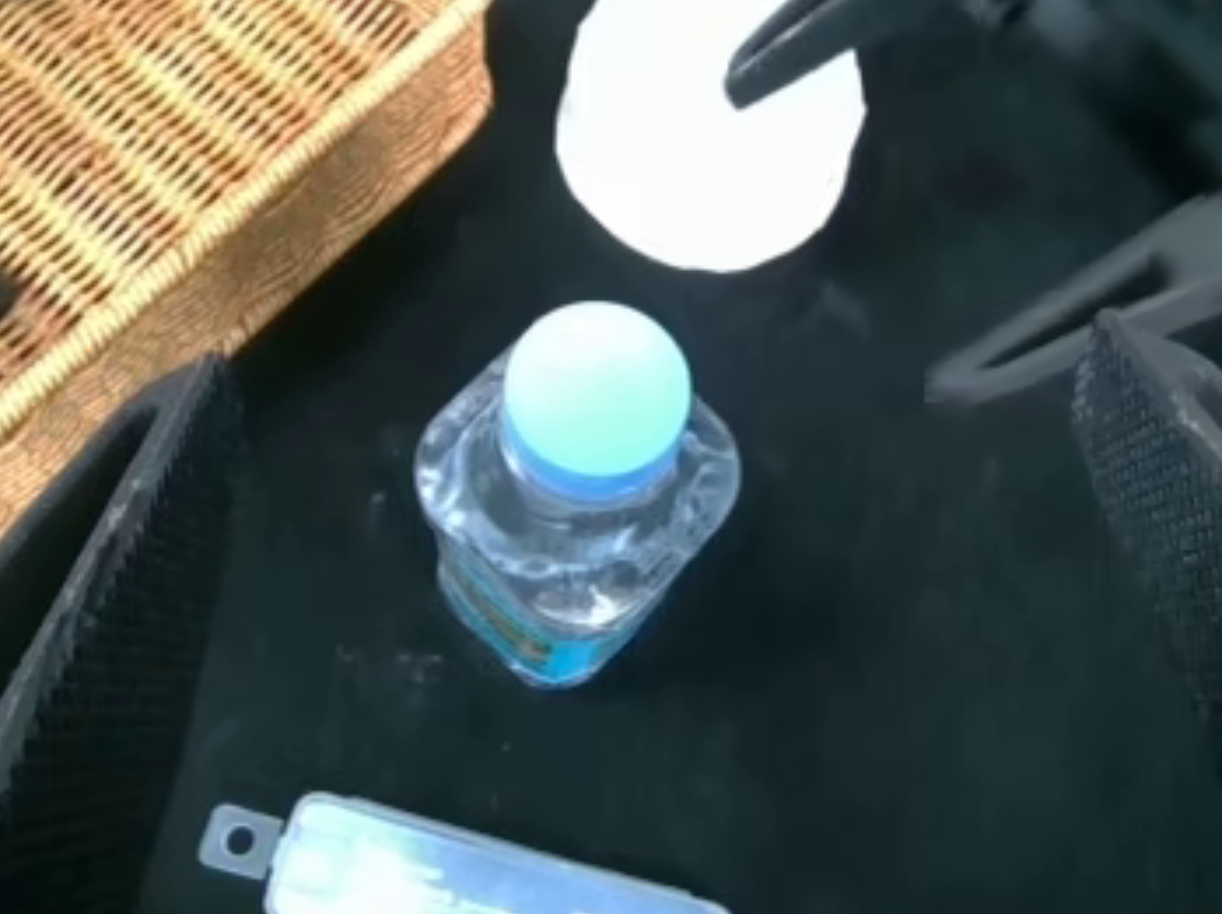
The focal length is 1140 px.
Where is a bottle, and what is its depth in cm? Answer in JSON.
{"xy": [575, 453], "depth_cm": 18.5}
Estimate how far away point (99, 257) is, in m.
0.347
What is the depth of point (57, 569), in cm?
9.3
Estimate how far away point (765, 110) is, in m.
0.366
